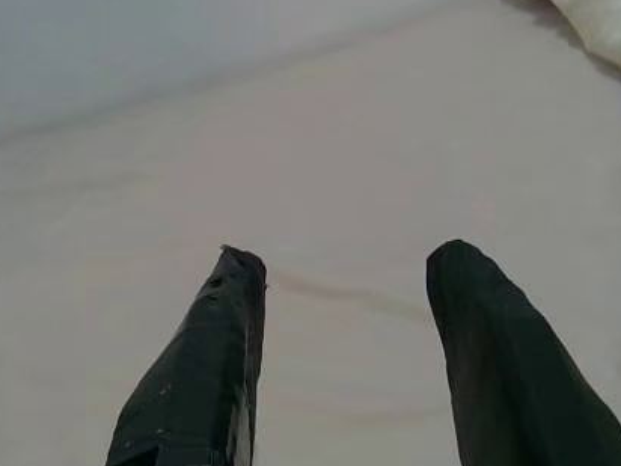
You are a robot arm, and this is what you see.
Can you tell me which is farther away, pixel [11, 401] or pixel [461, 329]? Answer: Given pixel [11, 401] and pixel [461, 329], the farther one from the lens is pixel [11, 401].
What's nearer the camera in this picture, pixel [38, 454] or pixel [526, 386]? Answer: Looking at pixel [38, 454] and pixel [526, 386], the camera sits closer to pixel [526, 386].
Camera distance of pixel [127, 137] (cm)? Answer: The depth of pixel [127, 137] is 76.9cm.
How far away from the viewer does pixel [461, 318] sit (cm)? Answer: Measured from the camera, pixel [461, 318] is 9.1cm away.
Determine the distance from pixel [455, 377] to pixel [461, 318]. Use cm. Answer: Pixel [461, 318] lies at a distance from pixel [455, 377] of about 0.9cm.
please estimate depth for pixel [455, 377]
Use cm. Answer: In camera coordinates, pixel [455, 377] has a depth of 9.2cm.
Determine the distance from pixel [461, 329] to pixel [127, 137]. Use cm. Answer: Going straight from pixel [461, 329] to pixel [127, 137] covers 73.7cm.
